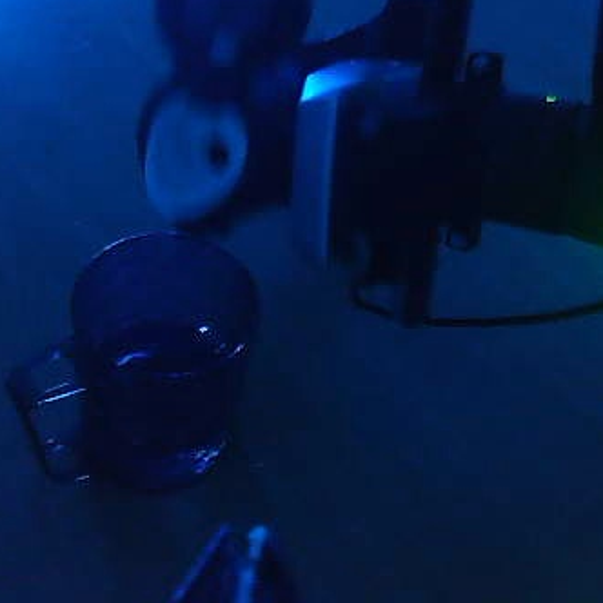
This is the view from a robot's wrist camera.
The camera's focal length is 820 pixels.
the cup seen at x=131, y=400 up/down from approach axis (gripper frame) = down: 14.1 cm
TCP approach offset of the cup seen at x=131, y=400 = 19.1 cm
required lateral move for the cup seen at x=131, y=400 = left
